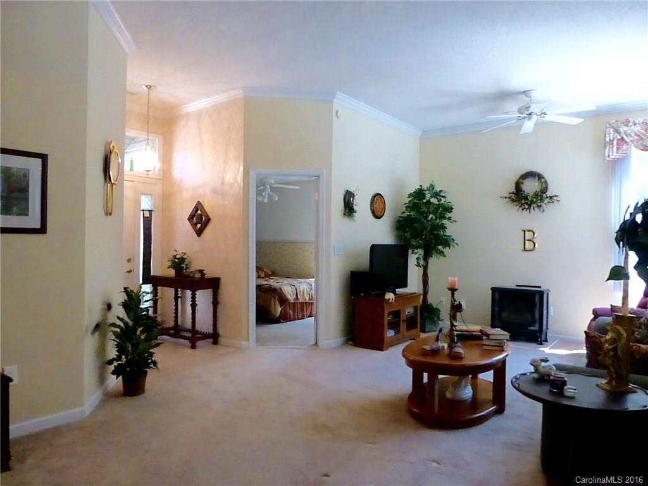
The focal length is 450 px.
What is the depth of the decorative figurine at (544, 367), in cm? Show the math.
Opposite edges: (532, 368), (556, 368)
Physical size ≈ 14.5 cm
Apparent size = 556 - 532 = 24 px
Depth = focal length × physical size / apparent size = 450 × 14.5 / 24 = 271.9 cm
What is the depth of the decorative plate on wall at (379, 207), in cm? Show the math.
Opposite edges: (378, 192), (378, 219)
Physical size ≈ 36.9 cm
Apparent size = 219 - 192 = 27 px
Depth = focal length × physical size / apparent size = 450 × 36.9 / 27 = 615.0 cm
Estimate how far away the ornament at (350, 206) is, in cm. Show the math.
Opposite edges: (349, 189), (350, 218)
Physical size ≈ 36.6 cm
Apparent size = √((350 - 349)² + (218 - 189)²) = 29 px
Depth = focal length × physical size / apparent size = 450 × 36.6 / 29 = 567.9 cm
